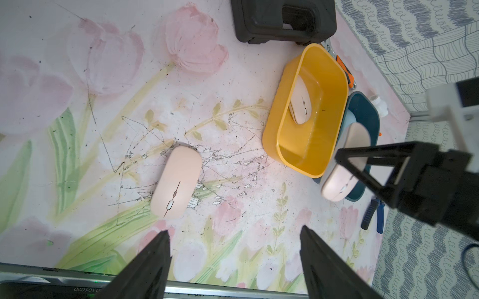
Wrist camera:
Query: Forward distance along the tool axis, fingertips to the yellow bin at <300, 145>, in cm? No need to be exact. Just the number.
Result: 31
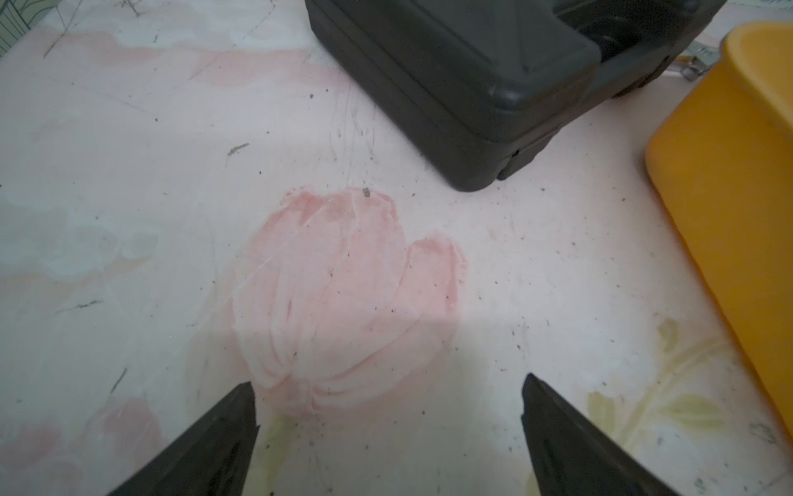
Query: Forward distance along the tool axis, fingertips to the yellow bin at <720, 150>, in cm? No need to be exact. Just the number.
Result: 7
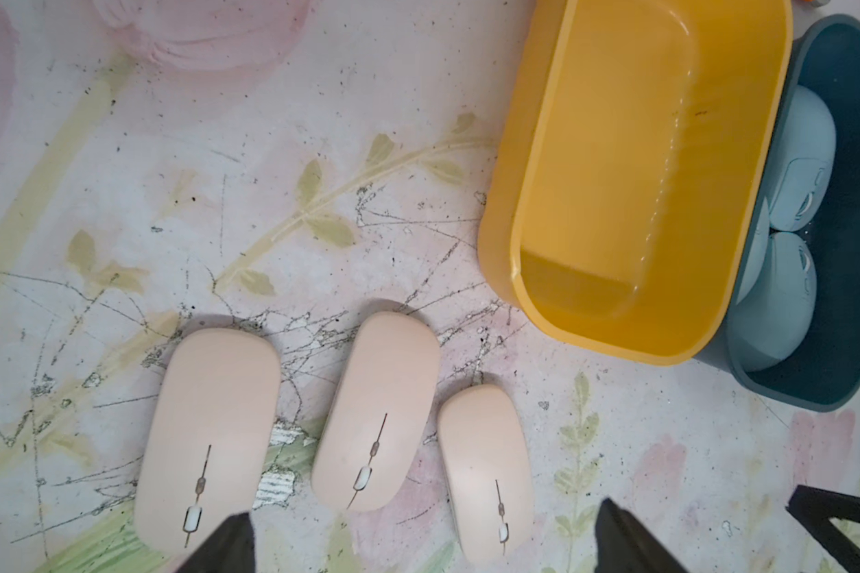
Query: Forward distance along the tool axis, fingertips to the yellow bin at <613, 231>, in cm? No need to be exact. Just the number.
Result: 25
